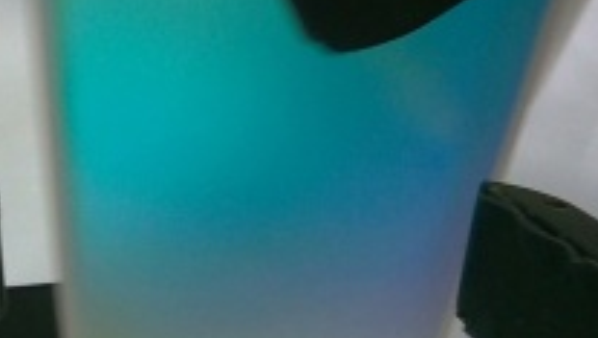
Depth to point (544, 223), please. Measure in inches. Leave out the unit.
3.5
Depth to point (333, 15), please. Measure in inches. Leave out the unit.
3.1
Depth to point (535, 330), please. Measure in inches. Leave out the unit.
3.5
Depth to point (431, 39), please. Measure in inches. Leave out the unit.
4.4
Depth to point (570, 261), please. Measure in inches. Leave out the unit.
3.3
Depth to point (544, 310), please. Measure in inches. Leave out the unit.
3.5
